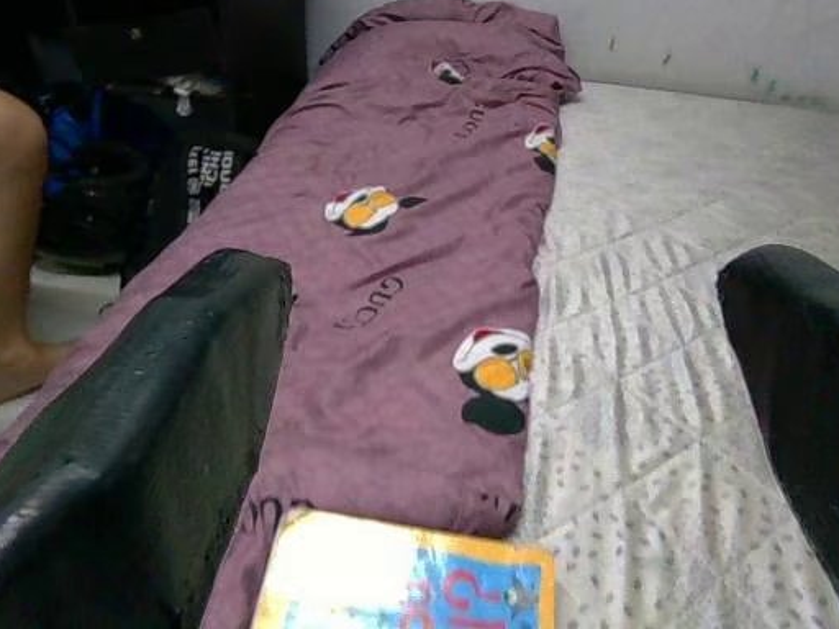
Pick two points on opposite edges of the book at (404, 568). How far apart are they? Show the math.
Real size ≈ 18.4 cm
Edges: (267, 568), (554, 568)
Apparent size = 554 - 267 = 287 px
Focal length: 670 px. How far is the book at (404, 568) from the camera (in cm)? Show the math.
Distance from the camera = focal length * real size / apparent size = 670 * 18.4 / 287 = 43.0 cm
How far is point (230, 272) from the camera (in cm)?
8.8
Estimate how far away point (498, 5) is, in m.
1.358
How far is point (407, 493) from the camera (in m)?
0.466
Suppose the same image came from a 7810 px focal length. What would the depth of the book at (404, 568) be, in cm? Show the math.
Distance from the camera = focal length * real size / apparent size = 7810 * 18.4 / 287 = 500.7 cm
